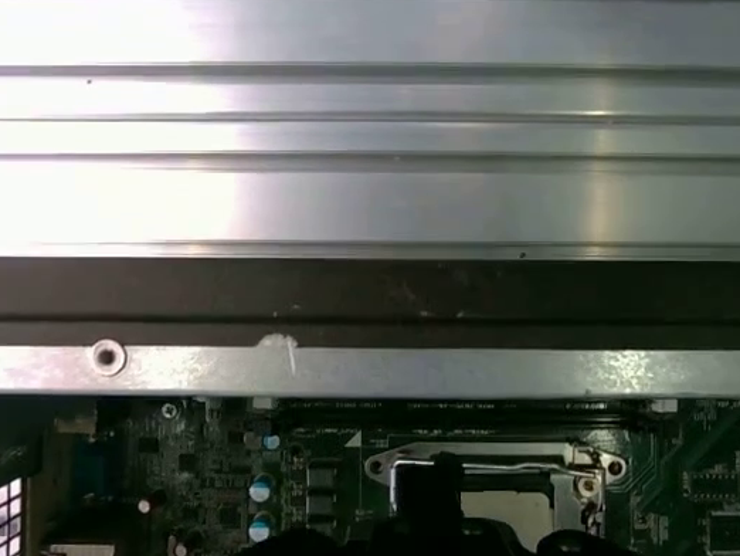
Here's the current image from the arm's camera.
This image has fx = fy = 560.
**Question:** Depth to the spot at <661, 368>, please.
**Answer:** The range from the camera to the spot at <661, 368> is 7.4cm.

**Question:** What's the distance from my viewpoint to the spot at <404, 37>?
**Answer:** From the lens, the spot at <404, 37> is about 24.3cm away.

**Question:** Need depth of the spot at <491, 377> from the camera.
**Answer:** The estimated depth of the spot at <491, 377> from the camera is 7.5cm.

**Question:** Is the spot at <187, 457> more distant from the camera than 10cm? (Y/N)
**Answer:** Y

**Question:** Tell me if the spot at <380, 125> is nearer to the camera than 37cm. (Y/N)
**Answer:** Y

